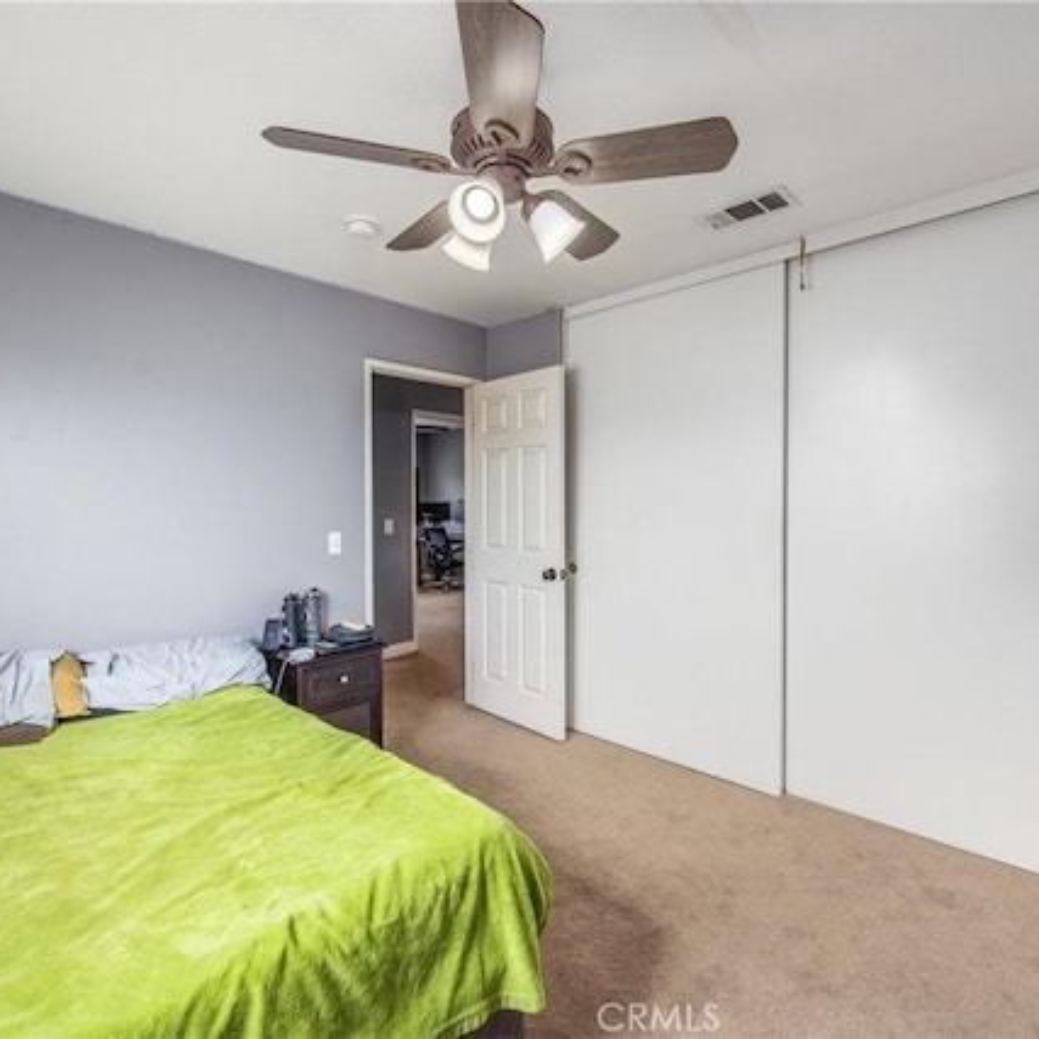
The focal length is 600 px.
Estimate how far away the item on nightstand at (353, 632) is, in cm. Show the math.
Edges: (326, 633), (374, 633)
True size ≈ 22.6 cm
Size in the image = 374 - 326 = 48 px
Depth = focal length * true size / size in the image = 600 * 22.6 / 48 = 282.5 cm
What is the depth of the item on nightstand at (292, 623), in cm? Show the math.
Edges: (290, 592), (296, 646)
True size ≈ 24.9 cm
Size in the image = sqrt((296 - 290)^2 + (646 - 592)^2) = 54 px
Depth = focal length * true size / size in the image = 600 * 24.9 / 54 = 276.7 cm
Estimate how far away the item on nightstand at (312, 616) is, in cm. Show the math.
Edges: (312, 587), (312, 646)
True size ≈ 27.5 cm
Size in the image = 646 - 587 = 59 px
Depth = focal length * true size / size in the image = 600 * 27.5 / 59 = 279.7 cm
